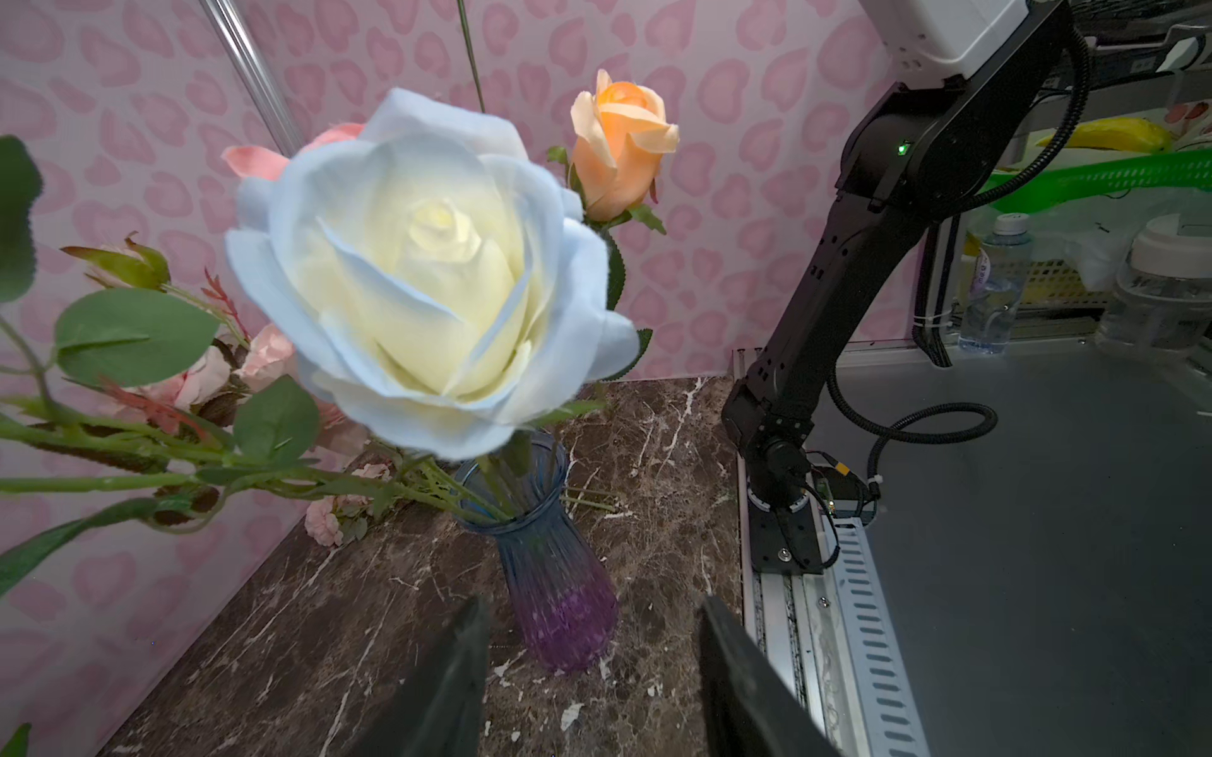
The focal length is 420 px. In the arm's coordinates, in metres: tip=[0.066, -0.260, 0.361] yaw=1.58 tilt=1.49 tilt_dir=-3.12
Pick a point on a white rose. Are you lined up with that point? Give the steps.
White rose: at (414, 253)
Where the gripper would land if it went straight down: below the picture
Offset right in the picture: about -0.019 m
Offset up in the picture: about 0.028 m
Picture right, in the arm's axes = (cos(yaw), sin(yaw)) = (cos(1.58), sin(1.58)) = (-0.009, 1.000)
Picture up, in the arm's axes = (-sin(yaw), cos(yaw)) = (-1.000, -0.009)
Move = offset right * picture right + offset up * picture up = -0.019 * (-0.009, 1.000) + 0.028 * (-1.000, -0.009) = (-0.028, -0.019) m
Goal = tip + move = (0.066, -0.260) + (-0.028, -0.019) = (0.038, -0.279) m
Distance to move = sqrt((-0.028)^2 + (-0.019)^2) = 0.034 m
Lined up (within 0.02 m)? 0.034 >= 0.02, so no
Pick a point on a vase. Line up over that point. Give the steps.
Vase: at (562, 590)
Where the gripper would land if it went straight down: below the picture
Offset right in the picture: about -0.085 m
Offset up in the picture: about 0.175 m
Picture right, in the arm's axes = (cos(yaw), sin(yaw)) = (cos(1.58), sin(1.58)) = (-0.009, 1.000)
Picture up, in the arm's axes = (-sin(yaw), cos(yaw)) = (-1.000, -0.009)
Move = offset right * picture right + offset up * picture up = -0.085 * (-0.009, 1.000) + 0.175 * (-1.000, -0.009) = (-0.174, -0.087) m
Goal = tip + move = (0.066, -0.260) + (-0.174, -0.087) = (-0.108, -0.347) m
Distance to move = sqrt((-0.174)^2 + (-0.087)^2) = 0.195 m
Lined up before the move (within 0.02 m)? 0.195 >= 0.02, so no
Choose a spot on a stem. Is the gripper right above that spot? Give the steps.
Stem: at (158, 479)
Where the gripper would land if it went straight down: below the picture
Offset right in the picture: about -0.147 m
Offset up in the picture: about 0.051 m
Picture right, in the arm's axes = (cos(yaw), sin(yaw)) = (cos(1.58), sin(1.58)) = (-0.009, 1.000)
Picture up, in the arm's axes = (-sin(yaw), cos(yaw)) = (-1.000, -0.009)
Move = offset right * picture right + offset up * picture up = -0.147 * (-0.009, 1.000) + 0.051 * (-1.000, -0.009) = (-0.050, -0.147) m
Goal = tip + move = (0.066, -0.260) + (-0.050, -0.147) = (0.016, -0.407) m
Distance to move = sqrt((-0.050)^2 + (-0.147)^2) = 0.155 m
Lined up (within 0.02 m)? 0.155 >= 0.02, so no
